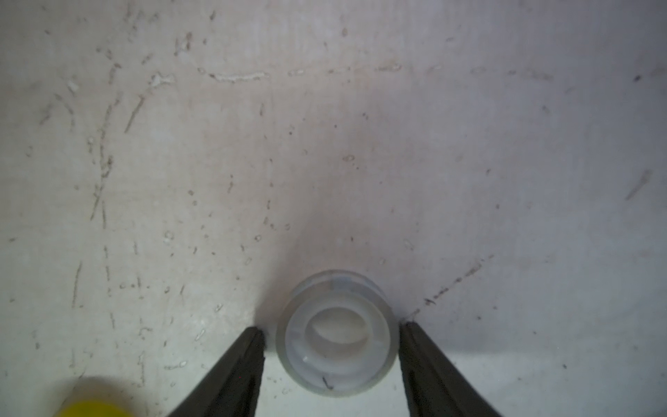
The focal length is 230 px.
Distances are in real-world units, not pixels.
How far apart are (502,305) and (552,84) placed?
7.8 cm

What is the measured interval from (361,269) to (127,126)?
0.327ft

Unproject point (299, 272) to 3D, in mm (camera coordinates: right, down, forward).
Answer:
(-12, 26, 93)

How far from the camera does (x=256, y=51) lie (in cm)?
8.0

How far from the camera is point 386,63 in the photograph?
0.262 feet

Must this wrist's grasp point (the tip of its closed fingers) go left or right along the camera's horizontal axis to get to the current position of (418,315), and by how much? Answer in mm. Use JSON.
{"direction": "right", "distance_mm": 36}

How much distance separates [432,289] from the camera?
3.68 inches

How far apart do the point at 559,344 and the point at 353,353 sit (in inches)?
3.39

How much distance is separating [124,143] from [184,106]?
2.6cm

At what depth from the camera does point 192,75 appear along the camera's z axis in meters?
0.081

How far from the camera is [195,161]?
0.283 ft

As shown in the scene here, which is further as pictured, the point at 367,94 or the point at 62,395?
the point at 62,395

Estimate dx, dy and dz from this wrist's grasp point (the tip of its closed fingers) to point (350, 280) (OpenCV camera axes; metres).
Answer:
(0.008, -0.023, -0.005)

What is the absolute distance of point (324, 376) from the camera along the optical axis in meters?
0.090

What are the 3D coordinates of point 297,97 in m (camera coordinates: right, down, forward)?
(-0.011, -0.035, 0.082)

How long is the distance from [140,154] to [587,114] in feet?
0.526

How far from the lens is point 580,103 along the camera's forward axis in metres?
0.081

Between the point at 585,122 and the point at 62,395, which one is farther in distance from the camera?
the point at 62,395

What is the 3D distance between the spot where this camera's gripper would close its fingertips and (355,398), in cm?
3.2

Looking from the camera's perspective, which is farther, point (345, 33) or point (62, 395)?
point (62, 395)

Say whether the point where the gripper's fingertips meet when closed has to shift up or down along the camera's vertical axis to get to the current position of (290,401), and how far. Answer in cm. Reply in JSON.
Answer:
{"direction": "down", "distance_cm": 3.1}

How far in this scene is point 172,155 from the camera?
0.282 feet

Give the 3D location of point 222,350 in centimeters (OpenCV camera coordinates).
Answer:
(-4.5, 5.8, 9.9)

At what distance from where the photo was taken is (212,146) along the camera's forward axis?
8.5 cm

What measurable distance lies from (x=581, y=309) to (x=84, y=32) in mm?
208
